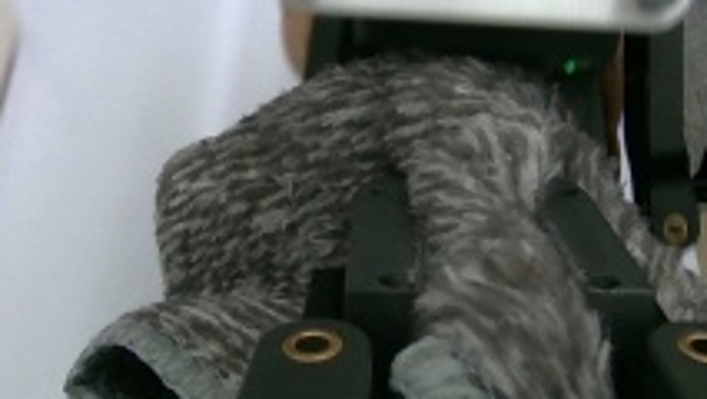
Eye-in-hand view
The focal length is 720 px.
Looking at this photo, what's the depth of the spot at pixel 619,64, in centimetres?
15.6 centimetres
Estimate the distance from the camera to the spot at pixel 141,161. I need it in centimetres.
31.0 centimetres
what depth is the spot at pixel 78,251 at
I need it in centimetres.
29.3 centimetres
